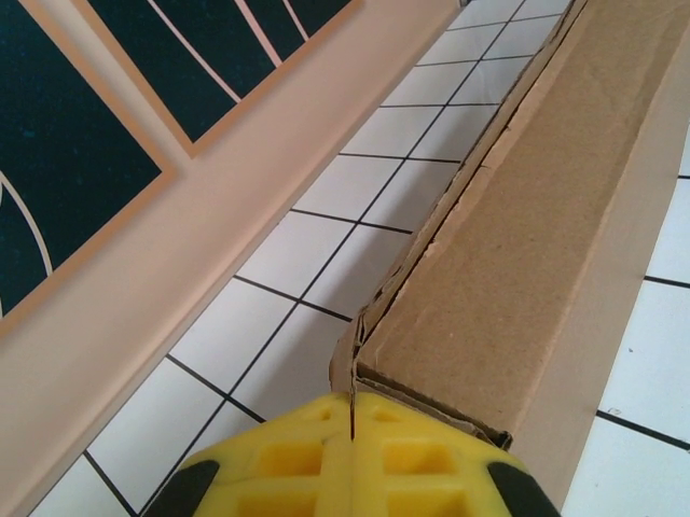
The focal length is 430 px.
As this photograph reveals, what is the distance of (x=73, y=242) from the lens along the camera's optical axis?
361 mm

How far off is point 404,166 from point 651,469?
0.331 metres

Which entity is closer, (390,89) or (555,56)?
(555,56)

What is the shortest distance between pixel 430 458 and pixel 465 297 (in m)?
0.060

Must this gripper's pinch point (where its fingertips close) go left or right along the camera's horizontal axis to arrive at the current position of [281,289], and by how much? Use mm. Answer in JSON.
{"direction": "left", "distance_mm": 59}

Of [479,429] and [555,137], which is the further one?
[555,137]

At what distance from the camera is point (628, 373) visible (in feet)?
0.789

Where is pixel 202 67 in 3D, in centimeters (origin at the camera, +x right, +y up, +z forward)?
(-13.8, 19.0, 41.5)

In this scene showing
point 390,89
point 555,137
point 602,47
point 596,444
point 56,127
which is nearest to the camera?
point 555,137

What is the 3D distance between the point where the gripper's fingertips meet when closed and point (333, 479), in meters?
0.034

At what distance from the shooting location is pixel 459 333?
4.58 inches

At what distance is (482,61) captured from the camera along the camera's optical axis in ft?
1.769

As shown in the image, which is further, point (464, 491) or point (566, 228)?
point (566, 228)

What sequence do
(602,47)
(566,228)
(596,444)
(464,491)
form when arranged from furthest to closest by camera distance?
(596,444)
(602,47)
(566,228)
(464,491)

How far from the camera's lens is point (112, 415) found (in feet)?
1.237

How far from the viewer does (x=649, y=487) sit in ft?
0.671

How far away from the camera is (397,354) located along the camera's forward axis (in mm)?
116

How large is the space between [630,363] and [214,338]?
0.320 meters

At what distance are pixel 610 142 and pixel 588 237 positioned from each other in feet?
0.152

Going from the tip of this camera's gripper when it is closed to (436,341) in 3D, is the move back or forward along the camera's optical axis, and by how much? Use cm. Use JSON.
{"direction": "forward", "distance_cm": 2.3}

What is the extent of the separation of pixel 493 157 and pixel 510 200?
21 mm

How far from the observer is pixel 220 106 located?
0.438 m

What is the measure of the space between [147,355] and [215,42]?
1.047ft

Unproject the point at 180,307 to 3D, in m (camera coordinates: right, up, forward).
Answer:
(-0.169, -0.049, 0.443)

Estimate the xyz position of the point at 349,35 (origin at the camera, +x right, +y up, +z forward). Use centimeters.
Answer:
(0.9, 29.6, 55.5)

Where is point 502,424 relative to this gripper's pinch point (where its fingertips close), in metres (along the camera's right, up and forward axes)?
(0.036, -0.004, 0.006)

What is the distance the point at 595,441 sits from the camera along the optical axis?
0.225 metres
